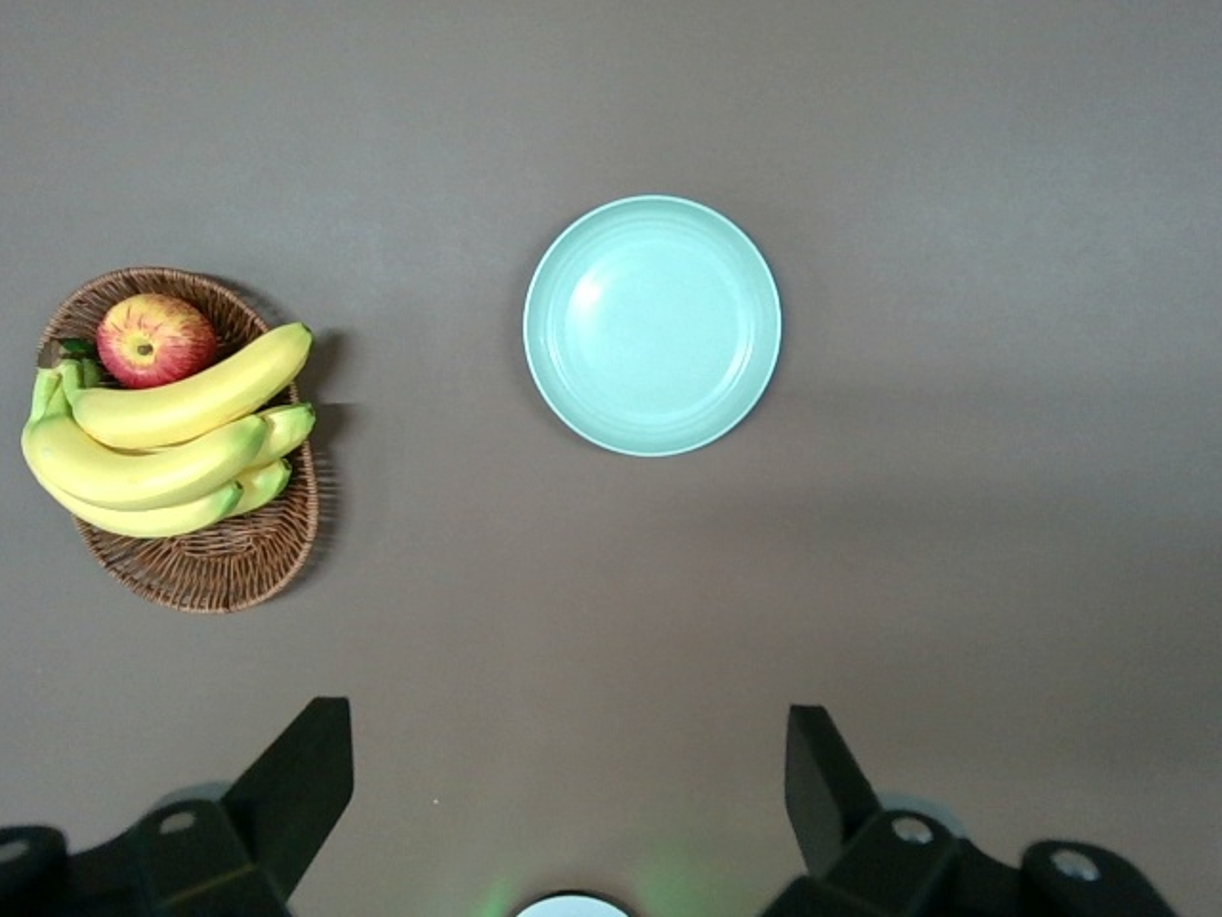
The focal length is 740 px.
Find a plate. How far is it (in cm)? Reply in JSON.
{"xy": [652, 323], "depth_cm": 58.7}
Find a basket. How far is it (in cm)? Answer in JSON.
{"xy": [222, 568], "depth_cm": 62.5}
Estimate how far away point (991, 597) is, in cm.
63.8
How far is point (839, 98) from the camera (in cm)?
55.6
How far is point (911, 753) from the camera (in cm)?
67.1
